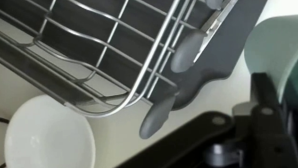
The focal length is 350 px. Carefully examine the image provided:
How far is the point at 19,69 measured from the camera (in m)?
0.36

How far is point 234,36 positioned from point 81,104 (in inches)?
6.79

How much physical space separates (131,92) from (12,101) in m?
0.29

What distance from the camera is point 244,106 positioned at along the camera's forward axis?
0.14 metres

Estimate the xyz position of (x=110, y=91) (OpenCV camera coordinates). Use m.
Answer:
(-0.043, 0.008, 0.414)

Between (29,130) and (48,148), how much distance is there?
35 mm

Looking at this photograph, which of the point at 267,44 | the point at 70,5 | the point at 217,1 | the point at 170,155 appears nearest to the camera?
the point at 170,155

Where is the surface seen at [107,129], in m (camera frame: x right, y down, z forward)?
(-0.050, 0.057, 0.463)

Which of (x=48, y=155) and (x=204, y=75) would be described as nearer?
(x=204, y=75)

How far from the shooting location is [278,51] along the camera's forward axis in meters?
0.16

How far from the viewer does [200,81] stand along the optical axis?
385 mm

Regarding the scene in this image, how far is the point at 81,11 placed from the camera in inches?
17.06

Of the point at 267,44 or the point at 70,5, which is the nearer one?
the point at 267,44

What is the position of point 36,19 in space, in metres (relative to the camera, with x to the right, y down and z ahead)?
(-0.138, -0.081, 0.458)

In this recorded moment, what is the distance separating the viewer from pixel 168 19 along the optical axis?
29.4cm

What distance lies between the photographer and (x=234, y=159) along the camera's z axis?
4.83 inches

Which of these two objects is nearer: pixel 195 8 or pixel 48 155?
pixel 195 8

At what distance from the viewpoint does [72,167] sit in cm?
48.2

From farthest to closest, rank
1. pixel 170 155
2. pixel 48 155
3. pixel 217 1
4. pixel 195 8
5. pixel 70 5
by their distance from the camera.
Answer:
pixel 48 155 > pixel 70 5 > pixel 195 8 > pixel 217 1 > pixel 170 155

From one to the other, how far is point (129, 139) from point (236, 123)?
332mm

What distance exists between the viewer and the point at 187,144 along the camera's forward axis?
0.11 metres

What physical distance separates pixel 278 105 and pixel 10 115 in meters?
0.48

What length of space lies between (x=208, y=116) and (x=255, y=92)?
1.43 inches
